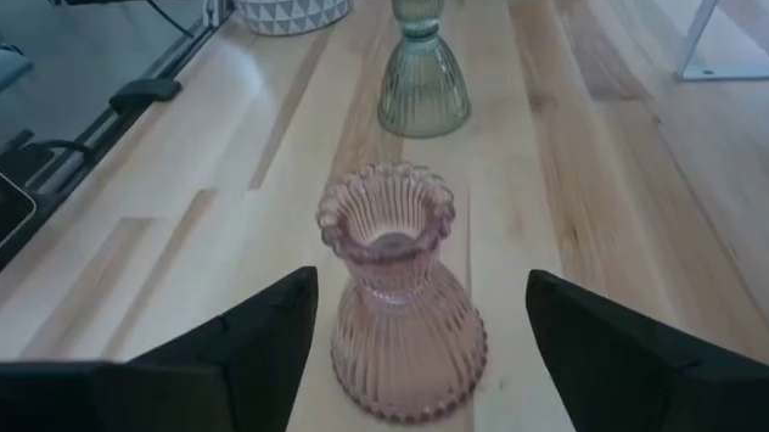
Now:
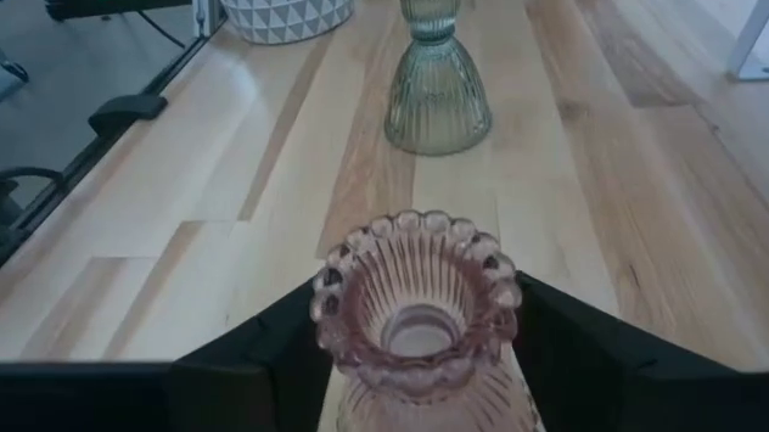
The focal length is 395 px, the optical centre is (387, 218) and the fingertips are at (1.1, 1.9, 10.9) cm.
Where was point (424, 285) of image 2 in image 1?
[396, 216]
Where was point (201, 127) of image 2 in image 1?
[213, 109]
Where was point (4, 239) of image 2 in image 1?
[44, 201]
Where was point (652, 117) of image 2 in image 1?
[607, 109]
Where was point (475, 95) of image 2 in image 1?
[455, 86]
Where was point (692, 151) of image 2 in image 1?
[636, 138]
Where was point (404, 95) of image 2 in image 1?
[394, 85]
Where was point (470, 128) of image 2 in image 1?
[450, 115]
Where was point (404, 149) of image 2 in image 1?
[394, 132]
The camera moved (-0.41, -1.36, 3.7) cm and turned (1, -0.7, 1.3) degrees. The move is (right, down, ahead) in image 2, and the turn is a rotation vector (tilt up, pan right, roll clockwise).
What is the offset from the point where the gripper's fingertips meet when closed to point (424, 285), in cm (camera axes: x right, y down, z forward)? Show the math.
Same point in image 1: (396, 216)
Lens distortion: small
Without the rotation = (396, 216) rotated by (-1, 0.7, -1.3) degrees = (401, 223)
Shift in y = 223 - 285 = -62 px
Pixels from centre = 223 - 218 = 5 px
Depth = (focal length * move down - pixels from centre * move ahead) / shift = (395 * (-1.36) - 5 * 3.7) / (-62) = (-537.2 - 18.5) / (-62) = -555.7 / (-62) = 9.0 cm
Right of the camera = (x - centre x) * depth / focal length = (424 - 387) * 9.0 / 395 = 0.8 cm
Down from the camera = (y - centre y) * depth / focal length = (285 - 218) * 9.0 / 395 = 1.5 cm
From the fingertips = (right, down, depth) - fingertips = (0.8, 1.5, 9.0) - (1.1, 1.9, 10.9) = (-0.3, -0.4, -1.9) cm
If I closed now, would that point be between the fingertips? yes
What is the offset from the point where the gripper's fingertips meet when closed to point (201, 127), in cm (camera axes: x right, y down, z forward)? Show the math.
Same point in image 1: (213, 109)
Lens distortion: small
Without the rotation = (213, 109) rotated by (-1, 0.7, -1.3) degrees = (217, 121)
Shift in x = 217 - 201 = 16 px
Pixels from centre = 217 - 387 = -170 px
Depth = (focal length * move right - pixels from centre * move ahead) / shift = (395 * (-0.41) - (-170) * 3.7) / 16 = (-161.95 - (-629)) / 16 = 467.05 / 16 = 29.2 cm
Right of the camera ≈ -13.9 cm
Down from the camera ≈ -6.8 cm
From the fingertips = (right, down, depth) - fingertips = (-13.9, -6.8, 29.2) - (1.1, 1.9, 10.9) = (-15.0, -8.7, 18.3) cm
If I closed now, would that point be between the fingertips? no
